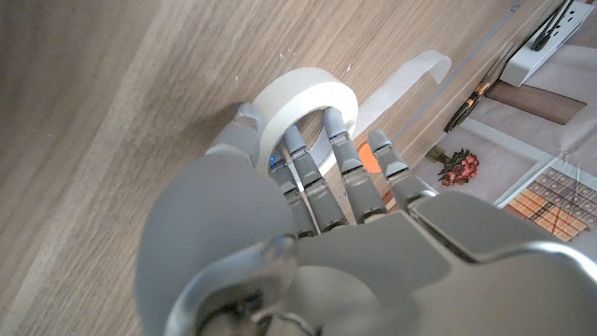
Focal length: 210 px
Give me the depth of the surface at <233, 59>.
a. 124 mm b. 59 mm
a.
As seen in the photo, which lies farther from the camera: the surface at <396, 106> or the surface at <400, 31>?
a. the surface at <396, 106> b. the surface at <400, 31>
a.
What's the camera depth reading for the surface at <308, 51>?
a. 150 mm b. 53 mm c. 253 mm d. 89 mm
a.
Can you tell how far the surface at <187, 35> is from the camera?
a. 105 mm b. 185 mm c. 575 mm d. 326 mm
a.
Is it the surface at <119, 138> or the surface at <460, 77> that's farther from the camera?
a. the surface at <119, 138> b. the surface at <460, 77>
b.
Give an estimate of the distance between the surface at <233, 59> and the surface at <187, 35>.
26 mm
